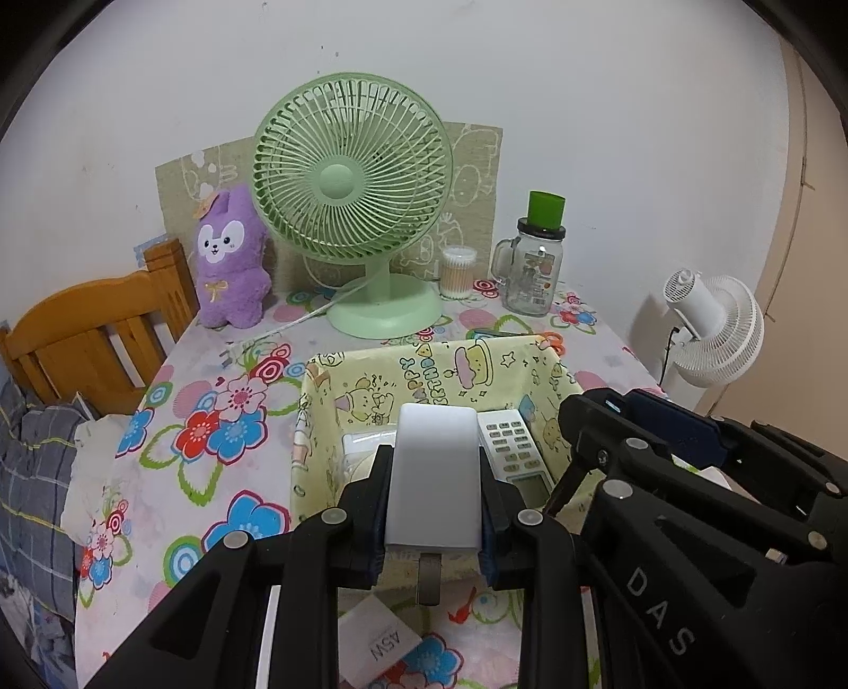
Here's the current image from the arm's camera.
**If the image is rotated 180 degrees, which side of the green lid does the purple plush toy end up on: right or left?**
right

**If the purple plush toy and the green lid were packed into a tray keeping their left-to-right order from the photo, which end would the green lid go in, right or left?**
right

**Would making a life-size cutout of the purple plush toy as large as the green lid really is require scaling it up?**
no

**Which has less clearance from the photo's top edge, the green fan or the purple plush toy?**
the green fan

